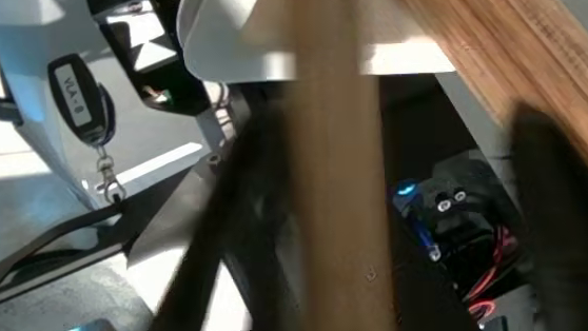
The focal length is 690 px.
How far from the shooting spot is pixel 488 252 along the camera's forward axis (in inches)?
18.79

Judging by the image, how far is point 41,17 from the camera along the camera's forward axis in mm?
529

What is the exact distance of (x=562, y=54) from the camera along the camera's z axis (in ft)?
0.427

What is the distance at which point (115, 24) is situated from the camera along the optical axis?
613mm

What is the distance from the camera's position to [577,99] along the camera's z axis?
5.16 inches

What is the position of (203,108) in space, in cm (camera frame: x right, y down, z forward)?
(-8.9, -5.7, 69.8)

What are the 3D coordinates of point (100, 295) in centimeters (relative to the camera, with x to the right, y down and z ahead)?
(-11.0, 7.5, 40.1)

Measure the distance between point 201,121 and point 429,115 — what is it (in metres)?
0.325

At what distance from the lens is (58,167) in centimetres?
71.3

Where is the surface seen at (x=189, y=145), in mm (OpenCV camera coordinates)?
(-107, -20, 720)

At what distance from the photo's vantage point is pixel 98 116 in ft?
1.437

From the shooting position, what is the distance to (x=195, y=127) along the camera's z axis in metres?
0.708

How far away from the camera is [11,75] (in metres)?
0.591
